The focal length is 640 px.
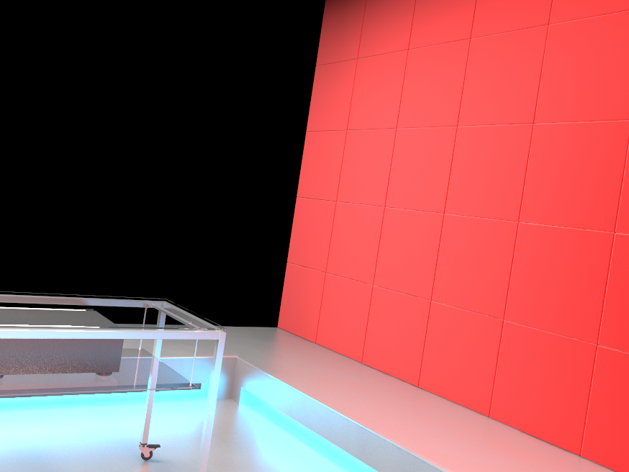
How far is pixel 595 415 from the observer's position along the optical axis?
9.23 ft

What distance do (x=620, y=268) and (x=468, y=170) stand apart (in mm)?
1006

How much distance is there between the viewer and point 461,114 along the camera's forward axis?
359 cm

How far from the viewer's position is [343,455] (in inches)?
123

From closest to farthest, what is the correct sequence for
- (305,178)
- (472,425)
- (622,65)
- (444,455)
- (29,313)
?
(29,313), (444,455), (622,65), (472,425), (305,178)

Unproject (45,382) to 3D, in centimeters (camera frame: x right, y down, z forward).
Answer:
(-86, 47, 204)

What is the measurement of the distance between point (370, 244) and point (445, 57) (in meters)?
1.23

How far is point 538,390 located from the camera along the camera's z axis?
305 centimetres

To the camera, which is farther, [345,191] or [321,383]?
[345,191]

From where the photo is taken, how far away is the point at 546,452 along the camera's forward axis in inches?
112

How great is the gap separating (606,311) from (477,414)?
2.84 ft

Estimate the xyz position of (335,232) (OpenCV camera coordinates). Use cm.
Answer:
(15, -2, 440)

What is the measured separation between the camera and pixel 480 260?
11.1ft

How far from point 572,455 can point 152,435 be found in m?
1.90

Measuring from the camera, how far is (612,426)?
2.75 metres

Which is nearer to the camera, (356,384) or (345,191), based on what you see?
(356,384)

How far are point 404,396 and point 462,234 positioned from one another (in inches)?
36.5

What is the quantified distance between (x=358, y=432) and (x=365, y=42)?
105 inches

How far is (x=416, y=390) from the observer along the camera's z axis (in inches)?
141

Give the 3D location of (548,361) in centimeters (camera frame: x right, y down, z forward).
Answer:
(110, 59, 302)

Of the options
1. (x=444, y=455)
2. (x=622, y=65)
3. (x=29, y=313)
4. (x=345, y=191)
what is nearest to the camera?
(x=29, y=313)

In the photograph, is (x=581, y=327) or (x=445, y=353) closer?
(x=581, y=327)

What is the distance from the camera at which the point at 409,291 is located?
379cm
